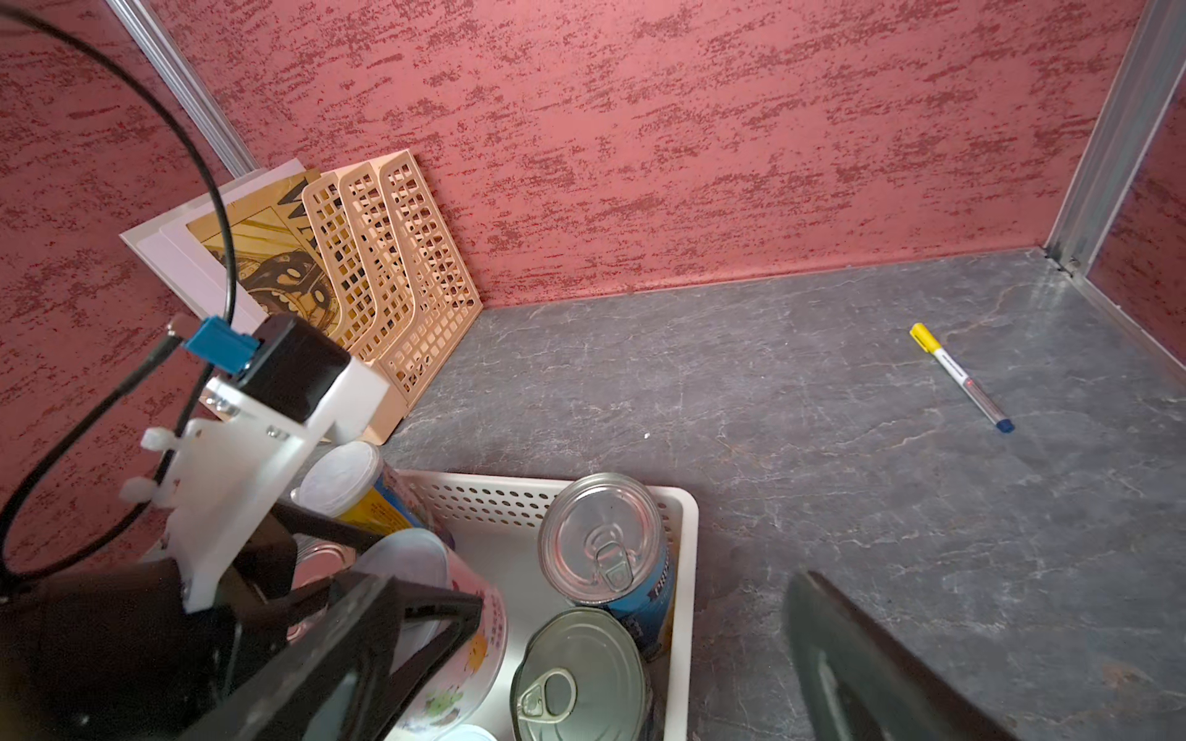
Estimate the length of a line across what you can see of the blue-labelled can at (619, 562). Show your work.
Actual size ≈ 7.0 cm
Opposite edges: (586, 605), (659, 512)
Size in the image = √((659 - 586)² + (605 - 512)²) = 118 px
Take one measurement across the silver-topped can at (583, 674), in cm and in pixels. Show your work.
Actual size ≈ 7.3 cm
Opposite edges: (514, 674), (645, 674)
Size in the image = 645 - 514 = 131 px
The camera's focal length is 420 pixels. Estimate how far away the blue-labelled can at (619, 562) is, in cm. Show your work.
Distance = focal length · actual size / size in the image = 420 · 7.0 / 118 = 24.9 cm
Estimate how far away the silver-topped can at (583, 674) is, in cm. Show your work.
Distance = focal length · actual size / size in the image = 420 · 7.3 / 131 = 23.4 cm
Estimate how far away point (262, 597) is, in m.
0.16
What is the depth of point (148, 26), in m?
0.61
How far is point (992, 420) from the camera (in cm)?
37.1
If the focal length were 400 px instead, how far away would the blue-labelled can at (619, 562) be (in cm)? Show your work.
Distance = focal length · actual size / size in the image = 400 · 7.0 / 118 = 23.7 cm
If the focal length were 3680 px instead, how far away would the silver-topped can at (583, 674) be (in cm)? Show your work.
Distance = focal length · actual size / size in the image = 3680 · 7.3 / 131 = 205.1 cm
